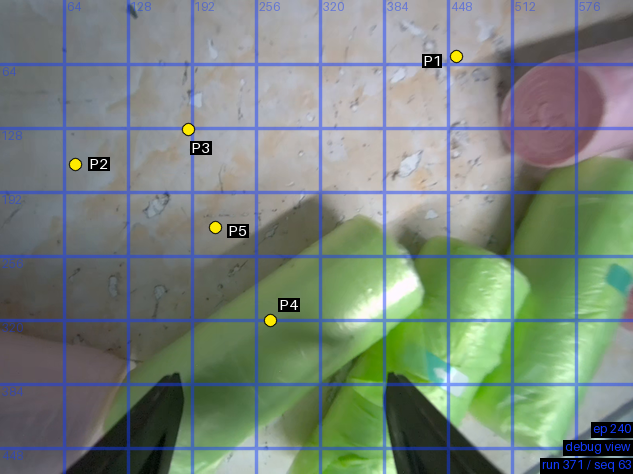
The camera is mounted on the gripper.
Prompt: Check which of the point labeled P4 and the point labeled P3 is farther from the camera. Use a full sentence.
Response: Out of the point labeled P4 and the point labeled P3, the one further from the camera is the point labeled P3.

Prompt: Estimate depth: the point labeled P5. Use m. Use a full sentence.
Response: In this image, the depth of the point labeled P5 is roughly 0.132 meters.

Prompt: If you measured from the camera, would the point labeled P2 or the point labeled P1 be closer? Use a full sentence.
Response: Of the two, the point labeled P2 and the point labeled P1, the one nearest the camera is the point labeled P2.

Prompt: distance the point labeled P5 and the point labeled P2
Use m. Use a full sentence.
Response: Measured point to point, the point labeled P5 and the point labeled P2 are 0.070 meters apart.

